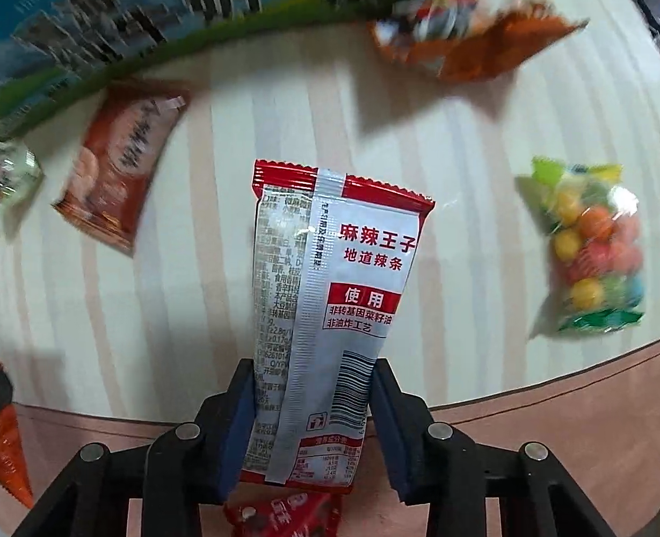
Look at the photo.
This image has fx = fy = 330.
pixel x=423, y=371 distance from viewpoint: 16.3 centimetres
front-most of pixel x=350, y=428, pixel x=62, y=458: pixel x=350, y=428
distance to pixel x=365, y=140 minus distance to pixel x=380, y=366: 5.2 centimetres
